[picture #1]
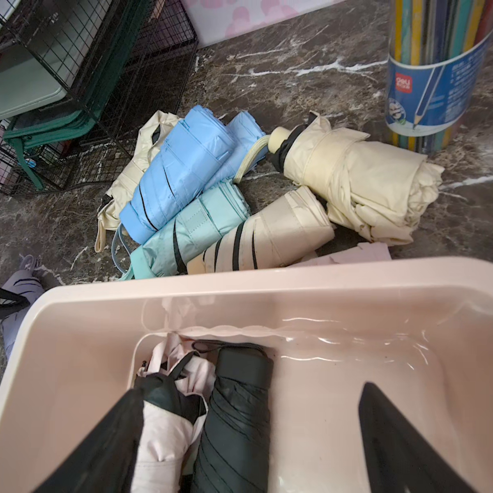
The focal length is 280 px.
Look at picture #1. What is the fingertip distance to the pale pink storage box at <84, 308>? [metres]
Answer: 0.158
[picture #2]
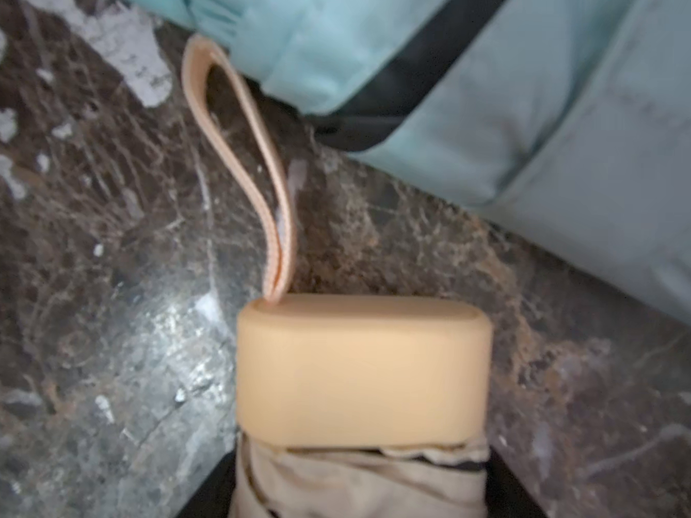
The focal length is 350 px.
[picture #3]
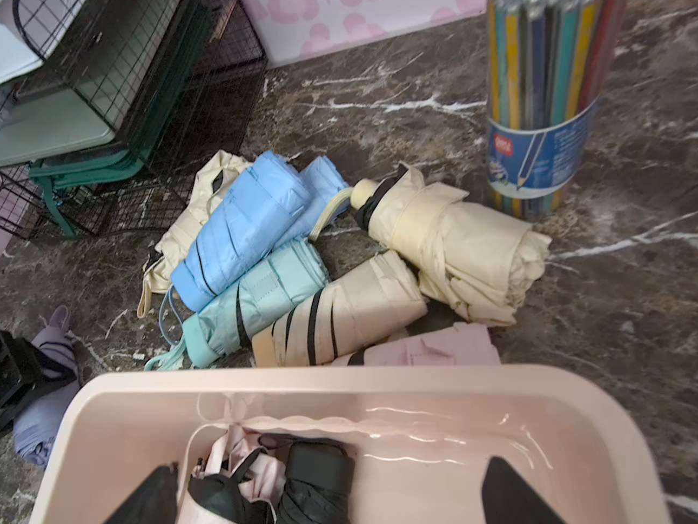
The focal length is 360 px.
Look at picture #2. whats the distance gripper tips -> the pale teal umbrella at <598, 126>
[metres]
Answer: 0.090
